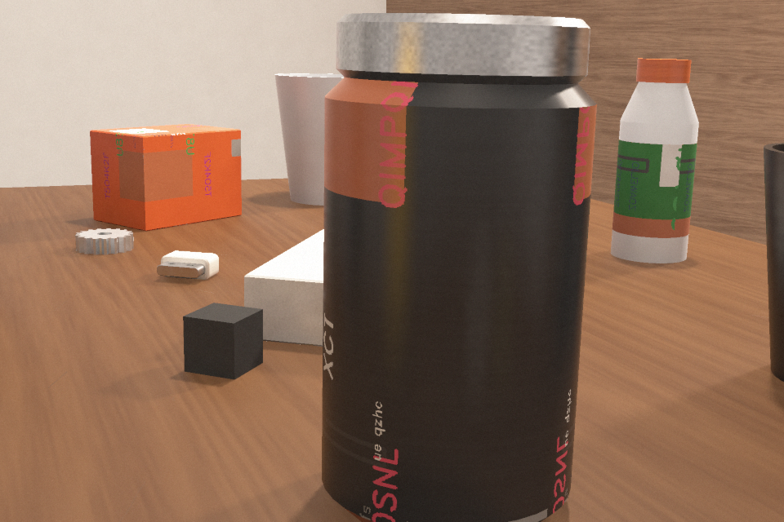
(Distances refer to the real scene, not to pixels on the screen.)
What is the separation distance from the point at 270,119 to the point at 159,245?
4101mm

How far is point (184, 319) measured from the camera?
359 millimetres

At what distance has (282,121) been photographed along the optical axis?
29.10 inches

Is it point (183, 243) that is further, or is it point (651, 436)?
point (183, 243)

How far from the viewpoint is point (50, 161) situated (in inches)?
152.09

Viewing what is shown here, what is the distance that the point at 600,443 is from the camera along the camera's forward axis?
30.7cm

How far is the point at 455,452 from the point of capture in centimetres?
23.0

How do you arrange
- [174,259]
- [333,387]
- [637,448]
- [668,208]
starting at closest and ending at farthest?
[333,387] → [637,448] → [174,259] → [668,208]

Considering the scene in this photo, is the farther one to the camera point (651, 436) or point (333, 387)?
point (651, 436)

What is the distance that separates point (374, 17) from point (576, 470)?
146 millimetres

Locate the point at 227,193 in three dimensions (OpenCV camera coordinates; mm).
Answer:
(-114, -47, 674)

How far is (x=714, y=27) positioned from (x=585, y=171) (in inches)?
152.25

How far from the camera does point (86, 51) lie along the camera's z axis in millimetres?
3892

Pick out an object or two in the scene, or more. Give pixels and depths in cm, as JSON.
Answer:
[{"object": "jar", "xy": [454, 264], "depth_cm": 22.0}, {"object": "cube", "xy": [223, 340], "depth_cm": 35.4}]

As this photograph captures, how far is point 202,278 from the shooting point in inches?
19.78

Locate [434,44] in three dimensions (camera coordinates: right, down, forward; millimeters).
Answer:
(9, -47, 213)

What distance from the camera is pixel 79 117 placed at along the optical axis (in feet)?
12.861

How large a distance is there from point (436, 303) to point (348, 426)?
0.042 meters
